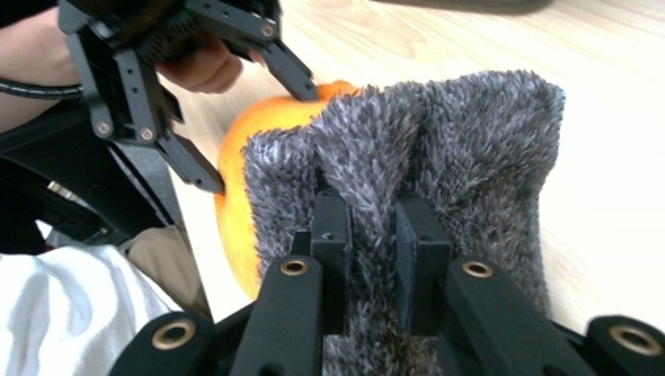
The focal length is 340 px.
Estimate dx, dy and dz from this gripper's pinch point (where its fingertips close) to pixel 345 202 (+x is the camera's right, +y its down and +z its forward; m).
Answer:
(-0.005, -0.003, -0.025)

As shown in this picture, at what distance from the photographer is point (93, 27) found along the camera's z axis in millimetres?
170

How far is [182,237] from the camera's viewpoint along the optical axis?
36.6 cm

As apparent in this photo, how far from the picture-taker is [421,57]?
11.42 inches

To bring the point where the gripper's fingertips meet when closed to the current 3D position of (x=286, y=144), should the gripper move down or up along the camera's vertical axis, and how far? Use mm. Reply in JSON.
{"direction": "up", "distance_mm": 18}

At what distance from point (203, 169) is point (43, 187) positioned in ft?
4.615

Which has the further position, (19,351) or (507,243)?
(19,351)

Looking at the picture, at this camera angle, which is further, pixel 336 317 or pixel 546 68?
pixel 546 68

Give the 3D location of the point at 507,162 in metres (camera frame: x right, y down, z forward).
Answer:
(0.047, -0.007, 0.091)

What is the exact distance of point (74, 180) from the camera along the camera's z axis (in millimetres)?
431

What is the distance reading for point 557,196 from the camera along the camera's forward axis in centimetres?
19.2

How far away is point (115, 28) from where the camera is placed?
16.8 centimetres

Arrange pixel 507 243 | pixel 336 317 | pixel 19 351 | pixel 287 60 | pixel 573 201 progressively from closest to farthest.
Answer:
pixel 336 317 < pixel 507 243 < pixel 287 60 < pixel 573 201 < pixel 19 351

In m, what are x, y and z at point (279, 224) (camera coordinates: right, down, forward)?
(-0.014, 0.010, 0.095)

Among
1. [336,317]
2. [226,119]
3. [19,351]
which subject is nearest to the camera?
[336,317]

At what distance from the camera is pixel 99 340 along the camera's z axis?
0.847 feet

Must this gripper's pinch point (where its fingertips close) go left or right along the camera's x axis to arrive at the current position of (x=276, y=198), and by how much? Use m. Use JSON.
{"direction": "left", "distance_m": 0.024}

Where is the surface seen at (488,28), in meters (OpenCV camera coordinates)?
(0.131, -0.133, 0.284)

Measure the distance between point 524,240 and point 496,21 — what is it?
25.4 centimetres

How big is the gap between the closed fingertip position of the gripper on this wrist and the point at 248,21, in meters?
0.118

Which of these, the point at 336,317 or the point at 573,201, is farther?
the point at 573,201

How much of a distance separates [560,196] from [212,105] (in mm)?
309

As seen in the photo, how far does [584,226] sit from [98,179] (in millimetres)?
516

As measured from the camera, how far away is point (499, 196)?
0.314 feet

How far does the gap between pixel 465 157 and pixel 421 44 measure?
24.4cm

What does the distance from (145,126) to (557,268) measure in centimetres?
22.0

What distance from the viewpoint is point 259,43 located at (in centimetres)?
17.2
